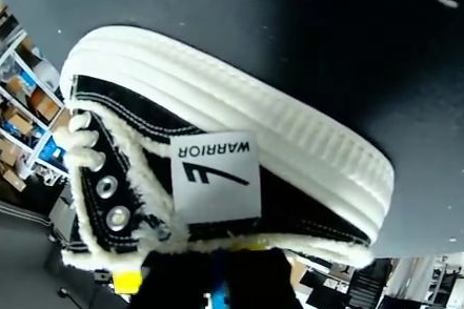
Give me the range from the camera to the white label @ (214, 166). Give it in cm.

8.7 cm.

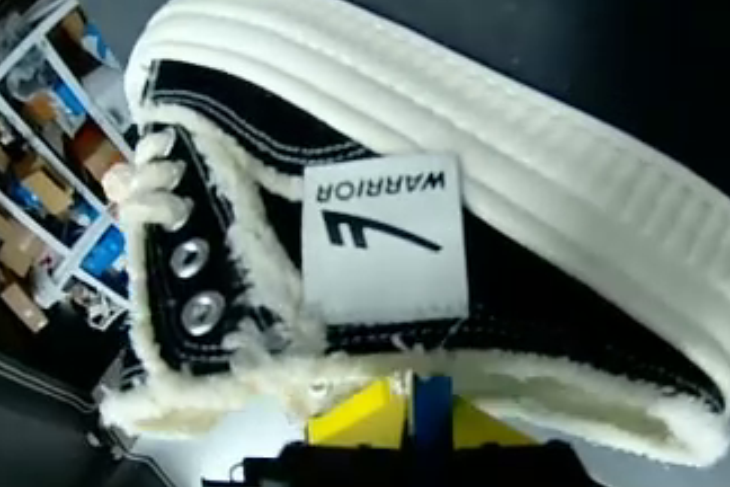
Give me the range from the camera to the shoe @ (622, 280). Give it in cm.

8.5 cm.

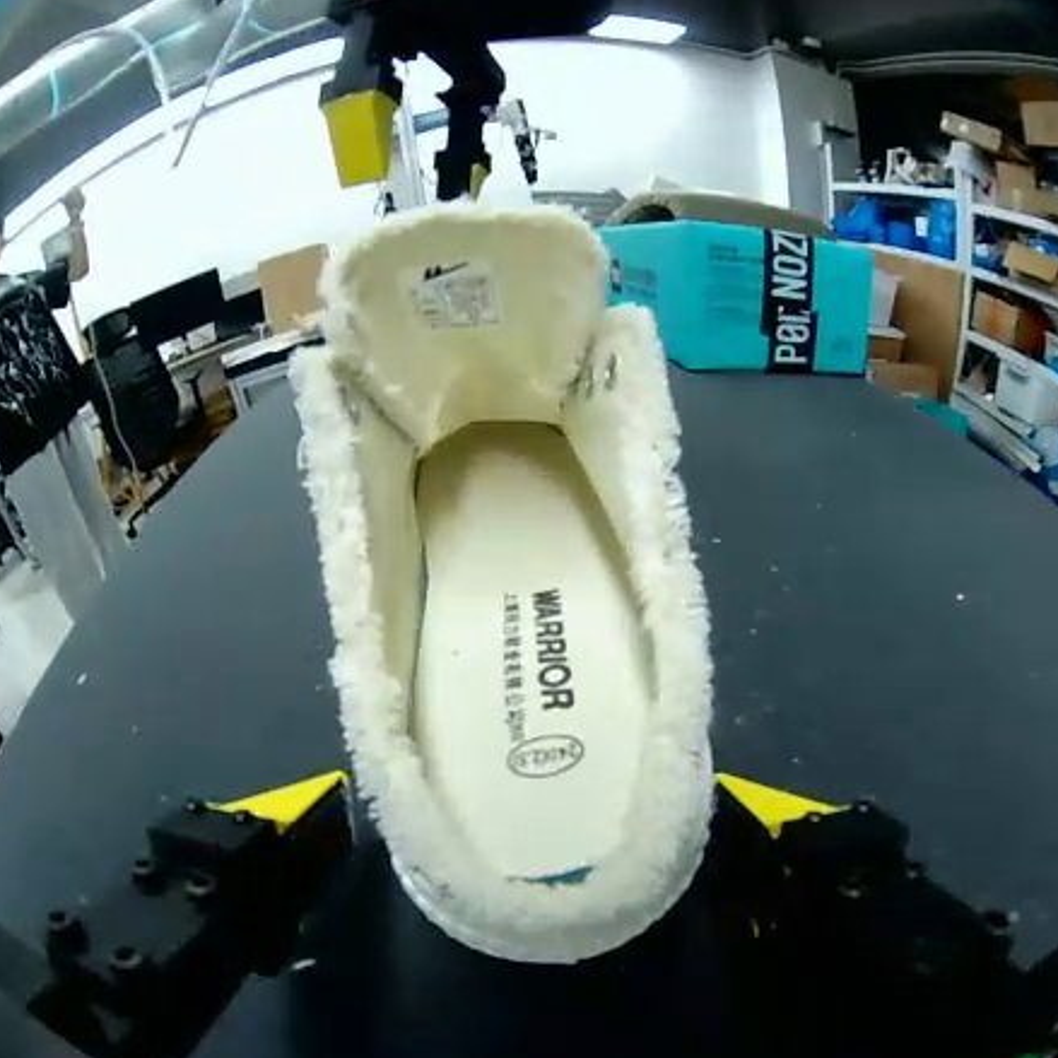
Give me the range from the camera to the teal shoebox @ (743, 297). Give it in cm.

37.3 cm.

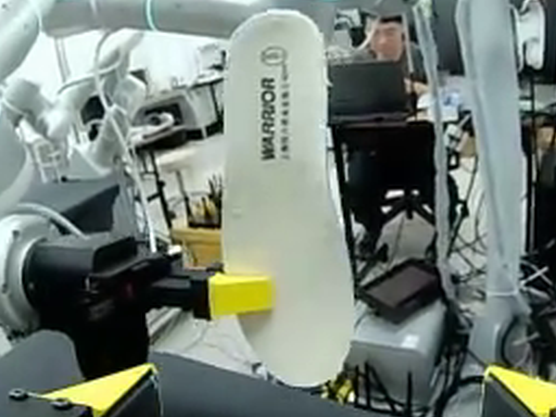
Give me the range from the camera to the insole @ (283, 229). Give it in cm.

28.8 cm.

